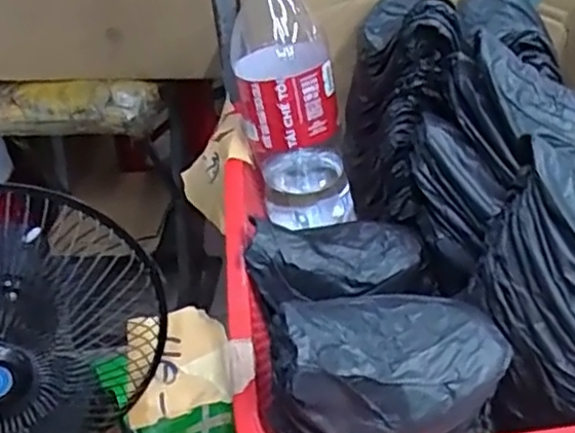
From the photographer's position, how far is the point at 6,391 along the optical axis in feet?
1.369

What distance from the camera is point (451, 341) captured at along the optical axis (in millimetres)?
428

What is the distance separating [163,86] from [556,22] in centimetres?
76.6

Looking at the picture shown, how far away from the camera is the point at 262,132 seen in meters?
0.650

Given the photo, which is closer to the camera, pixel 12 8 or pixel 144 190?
pixel 12 8

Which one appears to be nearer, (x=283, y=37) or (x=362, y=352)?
(x=362, y=352)

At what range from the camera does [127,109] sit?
1.213m

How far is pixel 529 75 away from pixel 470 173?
85mm

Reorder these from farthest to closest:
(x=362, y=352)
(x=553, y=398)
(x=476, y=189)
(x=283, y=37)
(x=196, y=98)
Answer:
(x=196, y=98), (x=283, y=37), (x=476, y=189), (x=553, y=398), (x=362, y=352)

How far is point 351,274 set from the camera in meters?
0.542

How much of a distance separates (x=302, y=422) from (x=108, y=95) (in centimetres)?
92.3

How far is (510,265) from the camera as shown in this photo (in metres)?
0.428

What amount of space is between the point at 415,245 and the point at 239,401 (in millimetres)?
192

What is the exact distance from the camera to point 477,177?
519 mm

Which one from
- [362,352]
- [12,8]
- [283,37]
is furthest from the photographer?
[12,8]

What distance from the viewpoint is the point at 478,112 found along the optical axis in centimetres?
50.2

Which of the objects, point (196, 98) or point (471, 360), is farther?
point (196, 98)

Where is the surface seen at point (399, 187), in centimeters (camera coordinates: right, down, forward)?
(9.9, -2.5, 59.8)

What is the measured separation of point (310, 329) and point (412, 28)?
276 mm

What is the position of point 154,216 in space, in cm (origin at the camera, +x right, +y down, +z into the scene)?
(-28.3, -0.1, 145.9)

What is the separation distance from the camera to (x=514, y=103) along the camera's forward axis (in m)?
0.484

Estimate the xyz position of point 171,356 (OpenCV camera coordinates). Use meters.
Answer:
(-0.086, 0.104, 0.515)

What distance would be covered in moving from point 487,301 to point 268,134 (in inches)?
11.27
